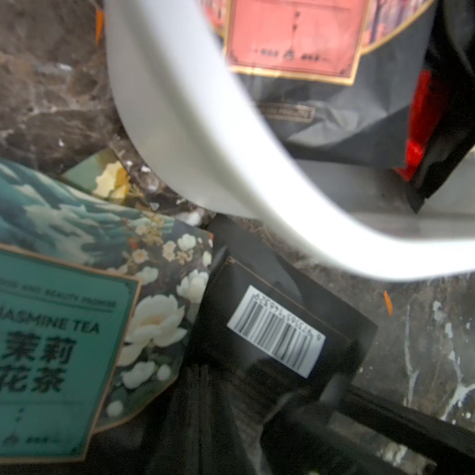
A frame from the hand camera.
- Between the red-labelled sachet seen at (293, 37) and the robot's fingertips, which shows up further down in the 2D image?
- The robot's fingertips.
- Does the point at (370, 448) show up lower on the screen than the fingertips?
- Yes.
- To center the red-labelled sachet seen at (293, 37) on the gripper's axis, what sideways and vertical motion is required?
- 0.023 m to the right / 0.099 m up.
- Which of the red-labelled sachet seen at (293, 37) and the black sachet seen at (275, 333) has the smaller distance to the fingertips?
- The black sachet.
